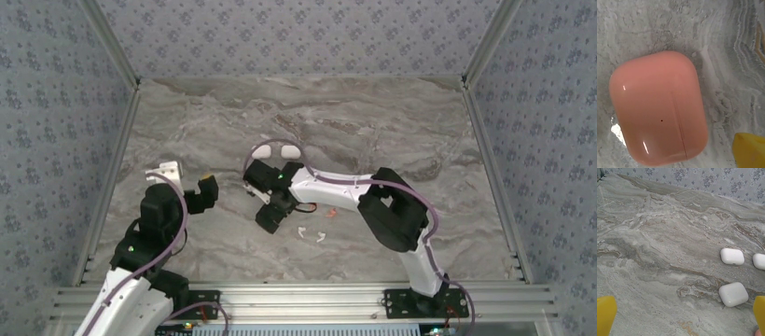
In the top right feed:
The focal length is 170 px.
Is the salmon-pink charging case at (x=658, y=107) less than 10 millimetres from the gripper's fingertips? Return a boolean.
false
